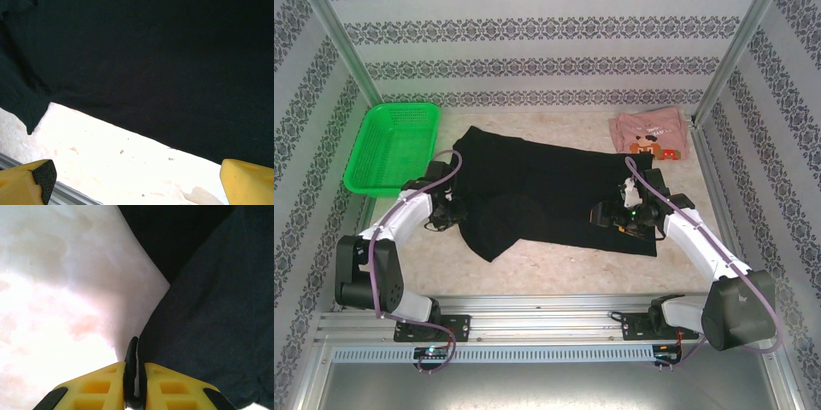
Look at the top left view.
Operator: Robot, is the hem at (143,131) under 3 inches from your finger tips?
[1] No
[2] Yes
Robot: 1
